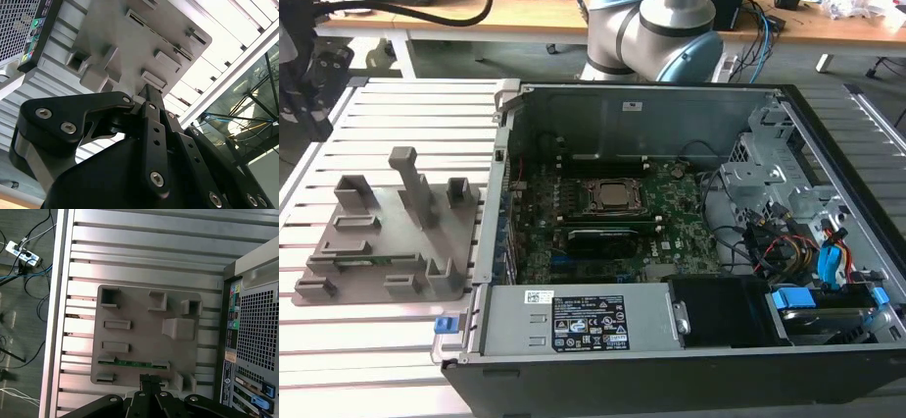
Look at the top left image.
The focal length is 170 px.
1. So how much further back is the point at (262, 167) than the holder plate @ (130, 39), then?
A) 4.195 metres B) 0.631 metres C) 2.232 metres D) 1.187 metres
D
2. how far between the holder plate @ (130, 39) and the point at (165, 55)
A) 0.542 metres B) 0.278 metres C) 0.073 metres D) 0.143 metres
C
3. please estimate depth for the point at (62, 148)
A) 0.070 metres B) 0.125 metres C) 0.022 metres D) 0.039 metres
A
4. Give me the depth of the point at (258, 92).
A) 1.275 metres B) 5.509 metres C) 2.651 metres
A
